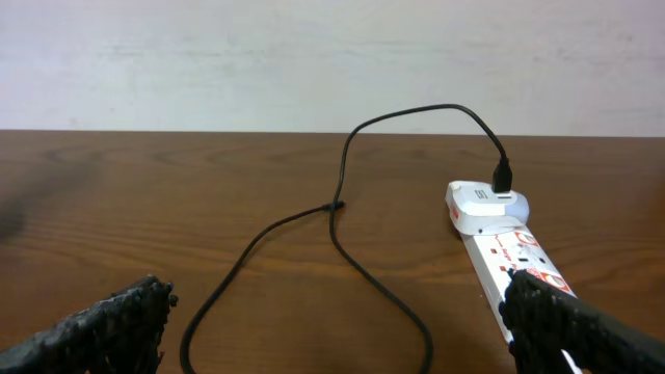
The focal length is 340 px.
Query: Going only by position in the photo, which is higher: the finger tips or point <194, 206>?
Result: point <194, 206>
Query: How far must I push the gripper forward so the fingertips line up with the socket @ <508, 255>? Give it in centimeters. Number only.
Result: 17.4
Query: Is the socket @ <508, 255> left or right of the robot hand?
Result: right
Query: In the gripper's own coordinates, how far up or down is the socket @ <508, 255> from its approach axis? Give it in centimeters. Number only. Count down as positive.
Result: 10.8
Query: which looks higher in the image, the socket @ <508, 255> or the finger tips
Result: the socket @ <508, 255>
